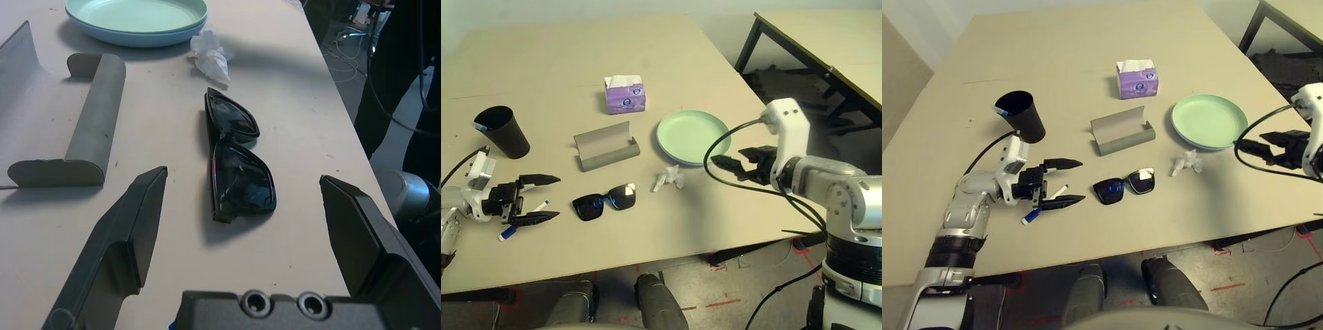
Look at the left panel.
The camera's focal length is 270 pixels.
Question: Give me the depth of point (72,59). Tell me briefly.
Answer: Roughly 28.2 cm.

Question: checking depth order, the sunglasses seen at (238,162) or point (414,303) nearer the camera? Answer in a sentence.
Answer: Point (414,303) sits closer.

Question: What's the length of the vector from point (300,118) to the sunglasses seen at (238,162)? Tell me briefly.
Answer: About 11.9 cm, straight-line.

